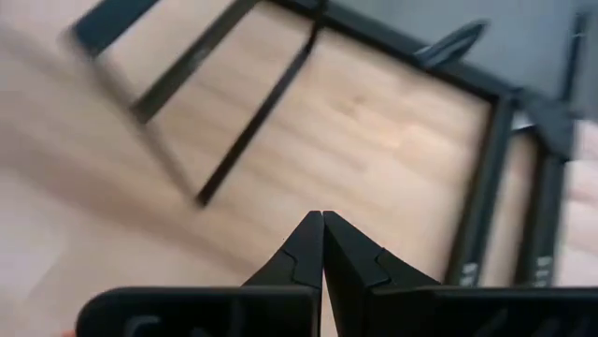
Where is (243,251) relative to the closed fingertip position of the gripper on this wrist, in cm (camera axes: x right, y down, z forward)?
(-5.2, 4.5, 12.7)

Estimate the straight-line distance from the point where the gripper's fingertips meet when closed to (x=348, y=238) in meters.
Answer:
0.027

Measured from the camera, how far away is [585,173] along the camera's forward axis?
0.299 m

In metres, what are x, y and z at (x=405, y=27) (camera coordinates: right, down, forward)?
(0.124, -0.160, 0.340)

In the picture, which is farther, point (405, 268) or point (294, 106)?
point (294, 106)

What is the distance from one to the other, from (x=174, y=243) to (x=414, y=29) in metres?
0.331

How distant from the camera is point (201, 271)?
0.747ft

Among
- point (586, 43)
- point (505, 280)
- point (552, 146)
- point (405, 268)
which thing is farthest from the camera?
point (586, 43)

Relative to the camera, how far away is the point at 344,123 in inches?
11.39

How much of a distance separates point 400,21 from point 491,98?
0.427 ft

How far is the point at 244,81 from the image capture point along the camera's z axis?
294 millimetres

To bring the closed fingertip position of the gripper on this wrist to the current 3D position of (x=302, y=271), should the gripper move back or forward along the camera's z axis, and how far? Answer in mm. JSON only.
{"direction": "back", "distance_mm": 46}

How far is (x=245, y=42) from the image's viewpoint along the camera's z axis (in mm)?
312

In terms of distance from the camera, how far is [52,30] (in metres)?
0.292

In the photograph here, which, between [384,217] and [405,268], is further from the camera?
[384,217]

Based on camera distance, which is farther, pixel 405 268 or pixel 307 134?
pixel 307 134

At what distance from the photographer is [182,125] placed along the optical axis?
270 millimetres

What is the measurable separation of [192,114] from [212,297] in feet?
0.862

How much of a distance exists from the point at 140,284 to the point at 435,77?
332mm

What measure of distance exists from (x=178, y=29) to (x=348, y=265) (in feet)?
1.045

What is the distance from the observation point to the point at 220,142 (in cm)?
26.8

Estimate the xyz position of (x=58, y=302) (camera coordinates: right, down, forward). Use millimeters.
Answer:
(-166, 93, 210)

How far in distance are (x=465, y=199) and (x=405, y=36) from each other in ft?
0.575

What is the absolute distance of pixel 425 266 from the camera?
24.8 centimetres

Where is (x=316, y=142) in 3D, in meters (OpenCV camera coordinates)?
(0.018, -0.025, 0.278)

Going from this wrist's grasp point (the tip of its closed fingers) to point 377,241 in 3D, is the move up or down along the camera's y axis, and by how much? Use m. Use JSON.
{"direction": "down", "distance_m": 0.041}

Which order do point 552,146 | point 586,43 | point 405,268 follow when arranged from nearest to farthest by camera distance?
1. point 405,268
2. point 552,146
3. point 586,43
